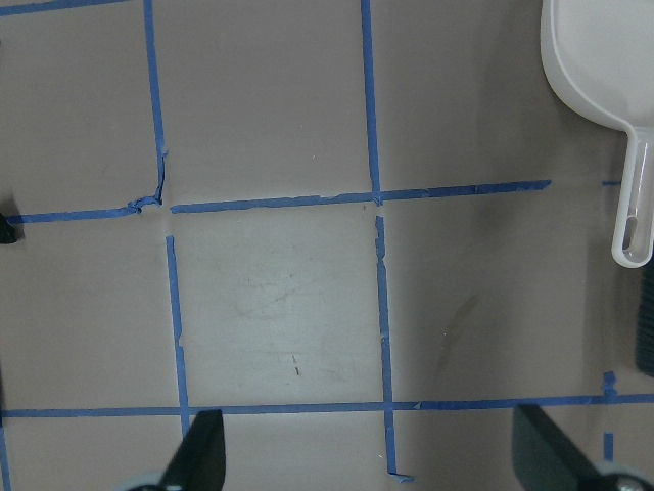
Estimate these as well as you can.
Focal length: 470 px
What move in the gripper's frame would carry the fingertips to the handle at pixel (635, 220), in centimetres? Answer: Go 26.2 centimetres right, 5.1 centimetres up and 27.7 centimetres forward.
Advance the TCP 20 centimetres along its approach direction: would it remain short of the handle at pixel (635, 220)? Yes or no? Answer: yes
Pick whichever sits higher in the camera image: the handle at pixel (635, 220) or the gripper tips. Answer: In the camera image, the handle at pixel (635, 220) appears higher than the gripper tips.
